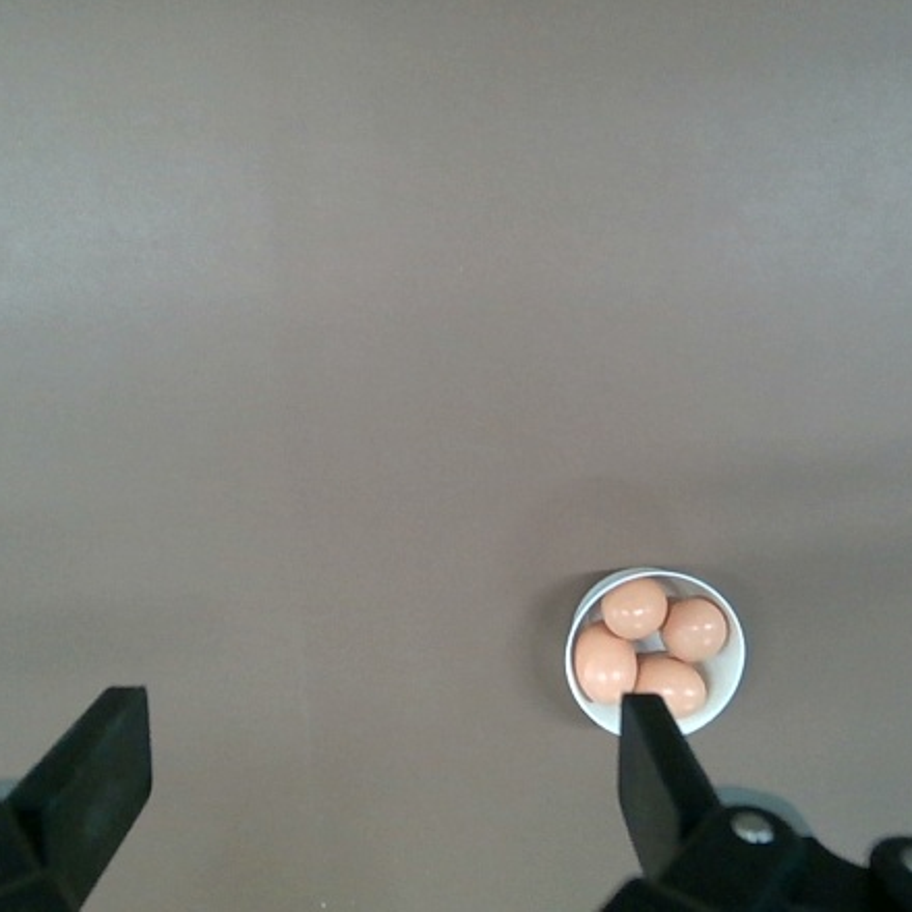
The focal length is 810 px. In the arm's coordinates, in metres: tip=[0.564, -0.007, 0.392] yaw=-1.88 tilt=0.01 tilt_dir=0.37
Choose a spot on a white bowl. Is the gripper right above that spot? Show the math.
White bowl: at (722, 672)
Spot straight below the gripper: (428, 445)
Offset right in the picture: about 0.195 m
Offset up in the picture: about -0.150 m
Picture right, in the arm's axes = (cos(yaw), sin(yaw)) = (cos(-1.88), sin(-1.88)) = (-0.304, -0.953)
Picture up, in the arm's axes = (-sin(yaw), cos(yaw)) = (0.953, -0.304)
Move = offset right * picture right + offset up * picture up = 0.195 * (-0.304, -0.953) + (-0.150) * (0.953, -0.304) = (-0.202, -0.140) m
Goal = tip + move = (0.564, -0.007) + (-0.202, -0.140) = (0.362, -0.147) m
Length of the move = sqrt((-0.202)^2 + (-0.140)^2) = 0.246 m
Lined up (within 0.02 m)? 0.246 >= 0.02, so no
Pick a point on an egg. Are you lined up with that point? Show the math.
Egg: at (602, 658)
Spot straight below the gripper: (428, 445)
Offset right in the picture: about 0.112 m
Offset up in the picture: about -0.135 m
Picture right, in the arm's axes = (cos(yaw), sin(yaw)) = (cos(-1.88), sin(-1.88)) = (-0.304, -0.953)
Picture up, in the arm's axes = (-sin(yaw), cos(yaw)) = (0.953, -0.304)
Move = offset right * picture right + offset up * picture up = 0.112 * (-0.304, -0.953) + (-0.135) * (0.953, -0.304) = (-0.163, -0.066) m
Goal = tip + move = (0.564, -0.007) + (-0.163, -0.066) = (0.401, -0.073) m
Length of the move = sqrt((-0.163)^2 + (-0.066)^2) = 0.176 m
Lined up (within 0.02 m)? 0.176 >= 0.02, so no
